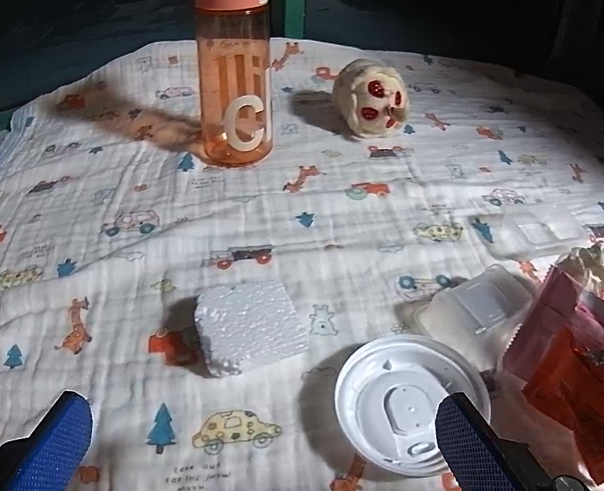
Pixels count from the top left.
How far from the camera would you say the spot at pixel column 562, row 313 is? 24.3 cm
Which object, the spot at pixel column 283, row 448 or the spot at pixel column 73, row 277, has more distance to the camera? the spot at pixel column 73, row 277
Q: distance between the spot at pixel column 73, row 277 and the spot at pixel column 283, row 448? 20.5 cm
